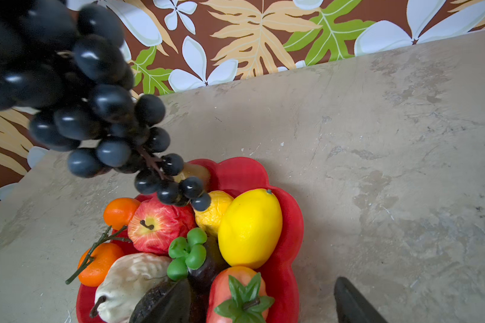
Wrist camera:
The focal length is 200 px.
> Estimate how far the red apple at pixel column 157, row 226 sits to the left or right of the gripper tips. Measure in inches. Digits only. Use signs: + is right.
-4.5
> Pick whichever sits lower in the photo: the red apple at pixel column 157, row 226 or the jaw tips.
the jaw tips
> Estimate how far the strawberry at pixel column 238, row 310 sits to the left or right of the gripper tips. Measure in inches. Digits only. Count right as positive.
-0.6
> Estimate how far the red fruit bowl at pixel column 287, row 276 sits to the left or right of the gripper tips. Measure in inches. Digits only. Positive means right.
1.0
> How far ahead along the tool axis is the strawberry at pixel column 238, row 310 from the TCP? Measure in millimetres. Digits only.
35
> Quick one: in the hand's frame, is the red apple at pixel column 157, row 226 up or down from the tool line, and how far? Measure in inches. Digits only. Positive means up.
-2.4
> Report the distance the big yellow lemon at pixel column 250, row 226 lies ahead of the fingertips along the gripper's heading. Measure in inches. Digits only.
3.5
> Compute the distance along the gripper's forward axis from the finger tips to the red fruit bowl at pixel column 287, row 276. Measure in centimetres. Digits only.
5.8
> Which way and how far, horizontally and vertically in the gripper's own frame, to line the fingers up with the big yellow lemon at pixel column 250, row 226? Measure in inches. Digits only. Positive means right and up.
-0.3, -1.6
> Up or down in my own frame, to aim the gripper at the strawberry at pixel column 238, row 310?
down
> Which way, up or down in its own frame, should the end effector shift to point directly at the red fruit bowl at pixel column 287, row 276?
down
